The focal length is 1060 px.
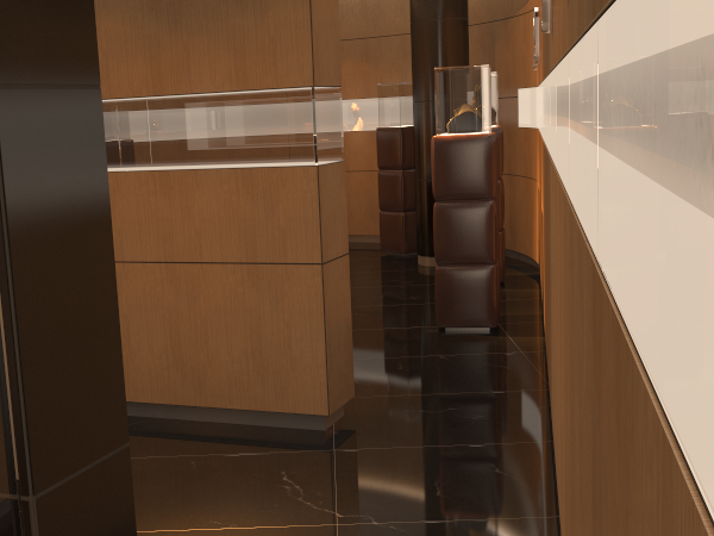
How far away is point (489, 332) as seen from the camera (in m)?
8.11

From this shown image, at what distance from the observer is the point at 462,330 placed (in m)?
8.23

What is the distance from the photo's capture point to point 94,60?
2.45 meters

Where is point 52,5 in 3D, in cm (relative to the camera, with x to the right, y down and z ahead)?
(-67, -58, 229)

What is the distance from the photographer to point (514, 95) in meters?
11.5

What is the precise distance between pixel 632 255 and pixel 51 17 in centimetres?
154

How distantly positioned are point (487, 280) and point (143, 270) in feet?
10.0

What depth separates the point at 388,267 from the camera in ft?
38.2

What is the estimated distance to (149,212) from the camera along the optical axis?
587 cm

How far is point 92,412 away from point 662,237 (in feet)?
5.81

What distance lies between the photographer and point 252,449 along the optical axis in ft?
18.0

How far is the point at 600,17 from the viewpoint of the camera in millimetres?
1726

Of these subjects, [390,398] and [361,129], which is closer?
[390,398]

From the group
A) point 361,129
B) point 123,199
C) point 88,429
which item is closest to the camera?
point 88,429

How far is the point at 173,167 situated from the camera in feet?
19.0

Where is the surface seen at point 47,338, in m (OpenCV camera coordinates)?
(-0.68, 0.16, 2.28)

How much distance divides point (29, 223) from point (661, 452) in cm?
162

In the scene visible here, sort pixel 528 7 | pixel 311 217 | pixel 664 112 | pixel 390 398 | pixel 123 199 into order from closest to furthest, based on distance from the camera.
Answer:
1. pixel 664 112
2. pixel 311 217
3. pixel 123 199
4. pixel 390 398
5. pixel 528 7

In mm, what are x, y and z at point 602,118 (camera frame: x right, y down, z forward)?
(384, -234, 1693)

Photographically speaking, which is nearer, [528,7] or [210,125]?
[210,125]

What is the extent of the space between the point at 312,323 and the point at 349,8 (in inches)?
339

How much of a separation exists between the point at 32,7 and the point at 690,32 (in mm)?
1756
